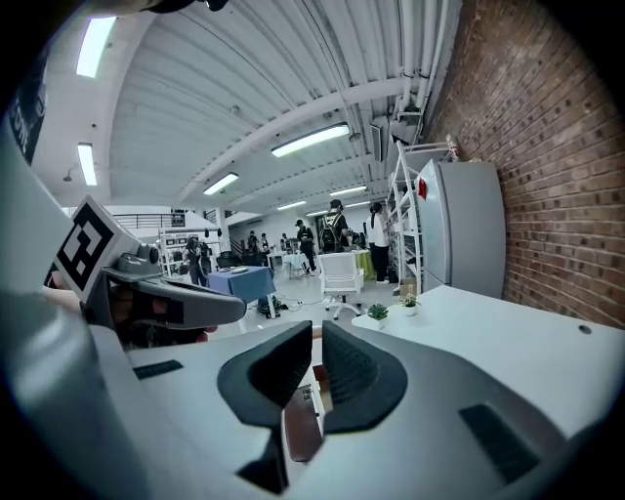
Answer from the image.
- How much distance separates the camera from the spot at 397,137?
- Around 1860 millimetres.
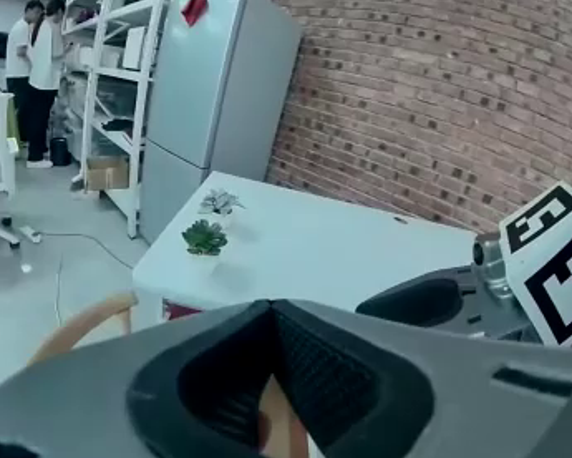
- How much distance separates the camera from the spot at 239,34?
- Around 812 millimetres.
